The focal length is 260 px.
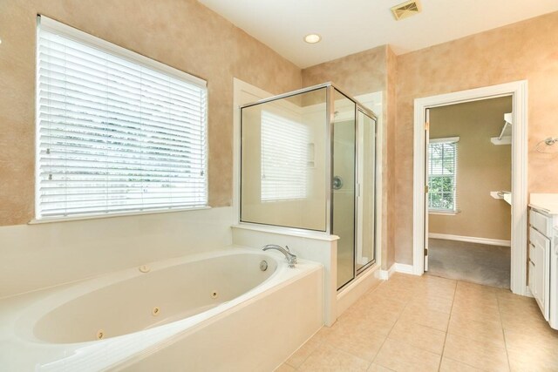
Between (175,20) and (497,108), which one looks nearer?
(175,20)

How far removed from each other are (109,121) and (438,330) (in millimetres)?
2718

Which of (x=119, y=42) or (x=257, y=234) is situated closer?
(x=119, y=42)

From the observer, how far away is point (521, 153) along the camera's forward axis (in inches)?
98.8

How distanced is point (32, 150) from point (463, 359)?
2.77m

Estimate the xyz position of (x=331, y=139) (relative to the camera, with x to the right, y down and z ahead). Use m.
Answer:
(0.44, -0.39, 2.20)

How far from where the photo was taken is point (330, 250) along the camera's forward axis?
1990mm

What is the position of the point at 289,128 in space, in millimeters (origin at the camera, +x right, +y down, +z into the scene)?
(113, -651, 2979)

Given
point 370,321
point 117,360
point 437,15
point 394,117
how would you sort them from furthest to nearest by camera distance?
point 394,117
point 437,15
point 370,321
point 117,360

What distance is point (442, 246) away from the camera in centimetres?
452

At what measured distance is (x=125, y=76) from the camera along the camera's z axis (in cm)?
181

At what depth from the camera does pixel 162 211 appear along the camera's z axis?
2.01 meters

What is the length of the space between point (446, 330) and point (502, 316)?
2.01 feet

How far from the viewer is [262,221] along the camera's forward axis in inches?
102

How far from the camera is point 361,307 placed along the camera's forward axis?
231cm

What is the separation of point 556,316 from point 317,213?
5.66ft

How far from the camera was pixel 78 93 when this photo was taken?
5.21 ft

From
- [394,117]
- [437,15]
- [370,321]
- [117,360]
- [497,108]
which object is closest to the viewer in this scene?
[117,360]

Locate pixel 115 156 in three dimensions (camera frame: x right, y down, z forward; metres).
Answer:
(-1.09, -0.20, 1.75)

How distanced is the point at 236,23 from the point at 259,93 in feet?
2.27

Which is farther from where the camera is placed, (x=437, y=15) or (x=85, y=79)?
(x=437, y=15)

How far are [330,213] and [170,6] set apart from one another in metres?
2.05

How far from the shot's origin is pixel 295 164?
2.96 m
